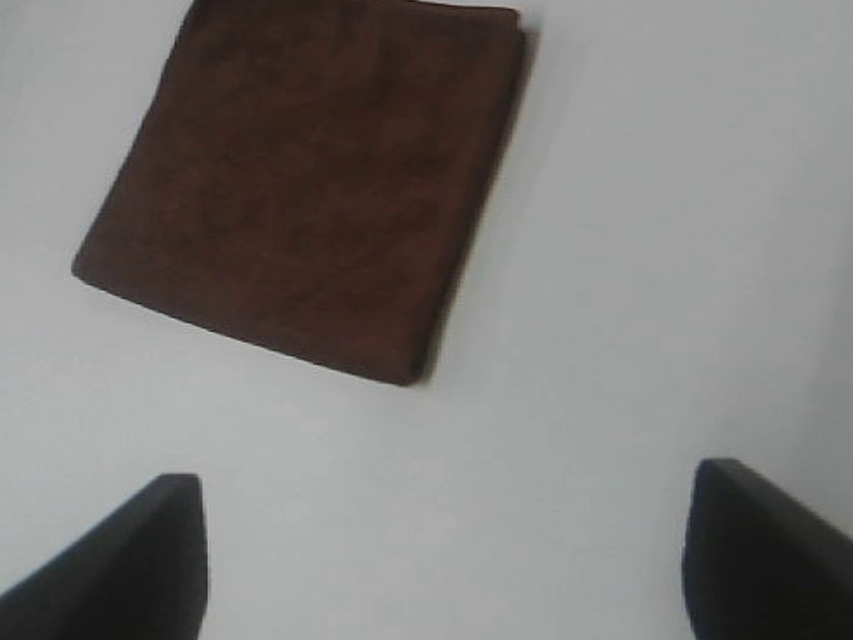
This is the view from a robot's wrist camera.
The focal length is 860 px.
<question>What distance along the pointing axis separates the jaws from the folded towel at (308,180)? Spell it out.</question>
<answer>twenty-five centimetres</answer>
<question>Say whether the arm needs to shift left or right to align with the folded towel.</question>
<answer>left</answer>
